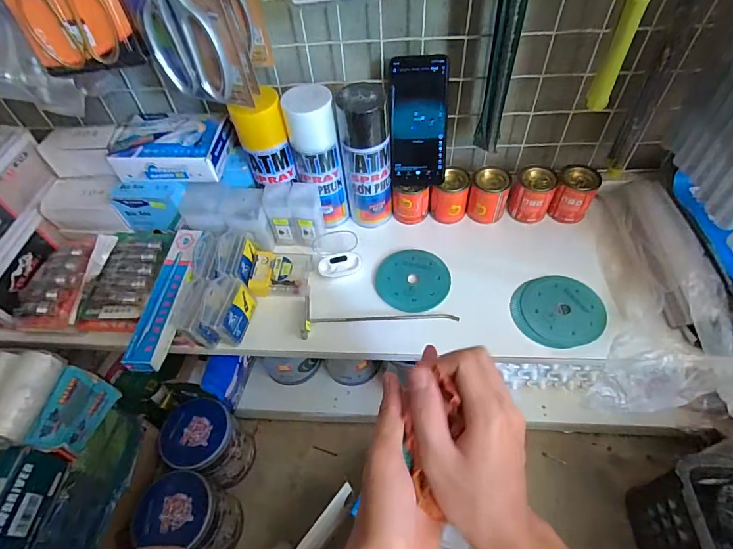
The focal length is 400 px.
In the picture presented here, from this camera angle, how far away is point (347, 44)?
512 mm

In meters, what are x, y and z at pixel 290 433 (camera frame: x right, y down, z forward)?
(-0.157, 0.329, 0.830)

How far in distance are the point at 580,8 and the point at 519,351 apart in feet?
1.404

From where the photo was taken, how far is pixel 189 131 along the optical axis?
546mm

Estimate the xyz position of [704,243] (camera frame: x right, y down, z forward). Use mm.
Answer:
(421, -38, 498)

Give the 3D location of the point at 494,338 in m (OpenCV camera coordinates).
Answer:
(0.184, 0.092, 0.576)

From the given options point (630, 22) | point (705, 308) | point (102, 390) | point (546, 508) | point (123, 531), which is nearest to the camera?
point (630, 22)

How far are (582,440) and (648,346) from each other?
40.2cm

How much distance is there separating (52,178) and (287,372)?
48.2cm

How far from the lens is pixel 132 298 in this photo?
0.510 m

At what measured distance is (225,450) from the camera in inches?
26.37

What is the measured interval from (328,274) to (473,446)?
0.353 metres

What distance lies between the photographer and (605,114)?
1.829ft

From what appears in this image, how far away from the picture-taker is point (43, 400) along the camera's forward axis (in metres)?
0.451

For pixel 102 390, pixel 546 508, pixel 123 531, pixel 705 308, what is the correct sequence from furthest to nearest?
pixel 546 508, pixel 123 531, pixel 102 390, pixel 705 308

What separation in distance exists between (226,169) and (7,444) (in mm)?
398

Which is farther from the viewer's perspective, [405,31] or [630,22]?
[405,31]

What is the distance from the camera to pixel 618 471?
0.737 metres

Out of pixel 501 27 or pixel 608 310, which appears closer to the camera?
pixel 501 27

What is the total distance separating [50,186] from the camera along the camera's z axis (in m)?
0.589

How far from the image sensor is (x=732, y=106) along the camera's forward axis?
0.428 meters

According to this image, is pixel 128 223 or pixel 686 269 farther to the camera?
pixel 128 223

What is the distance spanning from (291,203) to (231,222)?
9.0 centimetres
